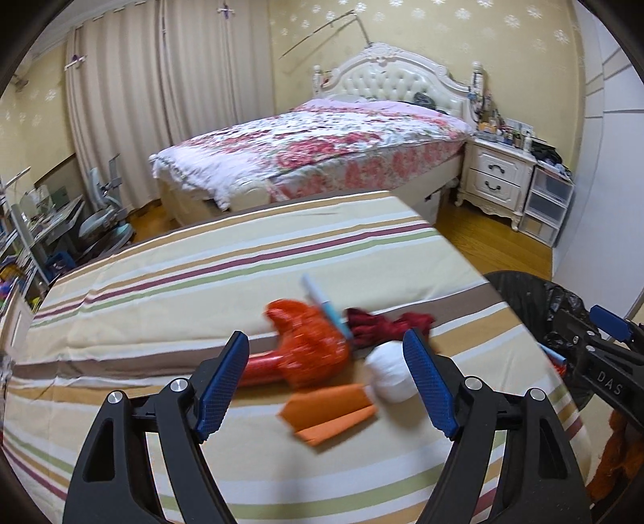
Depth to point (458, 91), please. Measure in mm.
1388 mm.
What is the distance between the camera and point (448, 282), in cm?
23.1 cm.
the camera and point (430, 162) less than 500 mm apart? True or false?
False.
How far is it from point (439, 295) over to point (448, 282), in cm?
2.3 cm.
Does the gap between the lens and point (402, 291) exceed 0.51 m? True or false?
False.
